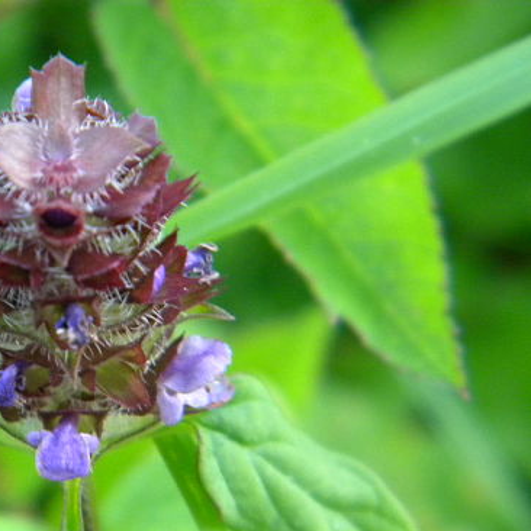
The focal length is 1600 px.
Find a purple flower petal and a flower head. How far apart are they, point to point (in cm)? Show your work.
Purple flower petal: pixel (196, 364), depth ≈ 8.5 cm
Flower head: pixel (70, 272), depth ≈ 8.1 cm
Offset across the image ≈ 0.8 cm
Depth offset = 8.5 - 8.1 = 0.4 cm
Total distance = √(offset across the image² + depth offset²) = √(0.8² + 0.4²) = 0.9 cm
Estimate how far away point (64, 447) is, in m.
0.082
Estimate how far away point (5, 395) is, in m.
0.083
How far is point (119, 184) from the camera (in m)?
0.082
